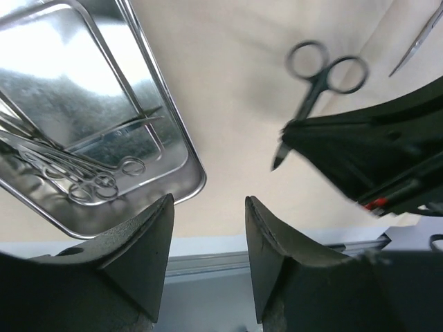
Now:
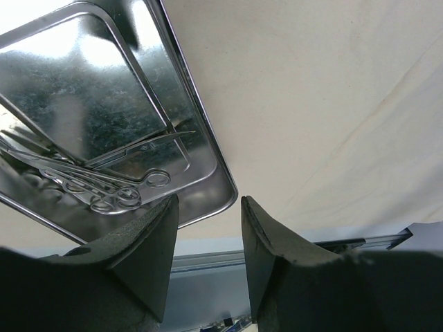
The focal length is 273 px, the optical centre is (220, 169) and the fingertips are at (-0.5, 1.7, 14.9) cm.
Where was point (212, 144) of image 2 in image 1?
[182, 132]
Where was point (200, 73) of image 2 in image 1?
[165, 62]
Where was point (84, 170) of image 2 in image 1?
[62, 154]
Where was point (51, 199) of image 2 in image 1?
[31, 185]
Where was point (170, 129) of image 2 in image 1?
[142, 116]
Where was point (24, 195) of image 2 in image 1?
[6, 178]
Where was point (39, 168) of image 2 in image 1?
[19, 150]
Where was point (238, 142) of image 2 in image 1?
[206, 131]
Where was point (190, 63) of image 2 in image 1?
[156, 53]
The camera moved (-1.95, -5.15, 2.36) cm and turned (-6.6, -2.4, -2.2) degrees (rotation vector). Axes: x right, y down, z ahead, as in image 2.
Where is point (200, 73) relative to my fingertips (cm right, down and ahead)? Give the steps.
Match in image 1: (165, 62)
Lens distortion: small
Corrected for the turn = (165, 62) rotated by (6.6, 2.4, 2.2) degrees = (179, 23)
Parallax in y = 23 - 73 = -50 px
Pixels from centre = 23 - 169 = -146 px
Depth = (focal length * move down - pixels from centre * move ahead) / parallax = (273 * (-5.15) - (-146) * 2.36) / (-50) = (-1405.95 - (-344.56)) / (-50) = -1061.39 / (-50) = 21.2 cm
Right of the camera = (x - centre x) * depth / focal length = (200 - 220) * 21.2 / 273 = -1.6 cm
Down from the camera = (y - centre y) * depth / focal length = (73 - 169) * 21.2 / 273 = -7.5 cm
From the fingertips = (right, down, depth) - fingertips = (-1.6, -7.5, 21.2) - (-0.5, 1.7, 14.9) = (-1.1, -9.2, 6.3) cm
Between the fingers? no
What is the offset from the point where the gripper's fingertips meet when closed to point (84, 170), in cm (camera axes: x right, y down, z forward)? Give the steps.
Match in image 1: (62, 154)
Lens distortion: small
Corrected for the turn = (62, 154) rotated by (6.6, 2.4, 2.2) degrees = (76, 117)
Parallax in y = 117 - 170 = -53 px
Pixels from centre = 117 - 169 = -52 px
Depth = (focal length * move down - pixels from centre * move ahead) / parallax = (273 * (-5.15) - (-52) * 2.36) / (-53) = (-1405.95 - (-122.72)) / (-53) = -1283.23 / (-53) = 24.2 cm
Right of the camera = (x - centre x) * depth / focal length = (84 - 220) * 24.2 / 273 = -12.1 cm
Down from the camera = (y - centre y) * depth / focal length = (170 - 169) * 24.2 / 273 = 0.1 cm
From the fingertips = (right, down, depth) - fingertips = (-12.1, 0.1, 24.2) - (-0.5, 1.7, 14.9) = (-11.6, -1.6, 9.3) cm
Between the fingers? no
